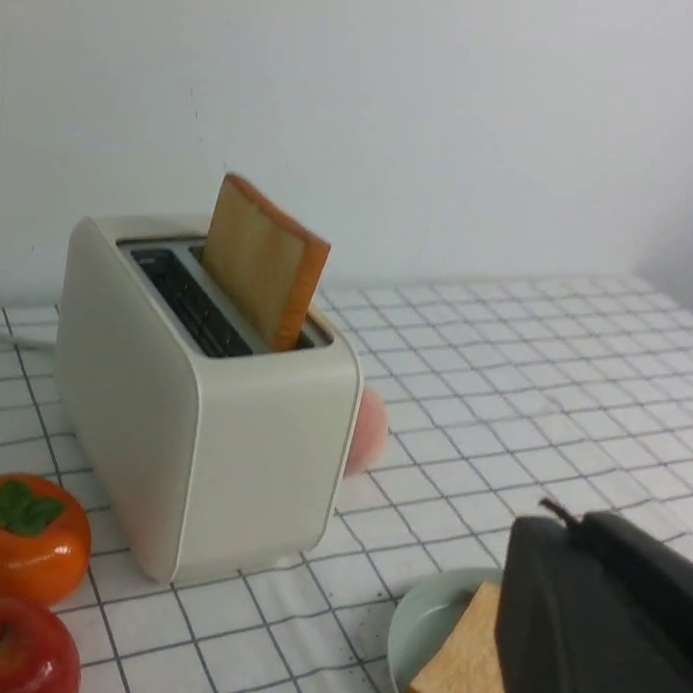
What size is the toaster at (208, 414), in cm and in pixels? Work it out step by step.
Actual size ≈ 24.2 cm
Opposite edges: (208, 217), (208, 579)
Size in pixels = 579 - 217 = 362 px
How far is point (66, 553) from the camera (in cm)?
49.5
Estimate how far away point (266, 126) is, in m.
0.784
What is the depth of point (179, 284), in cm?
54.3
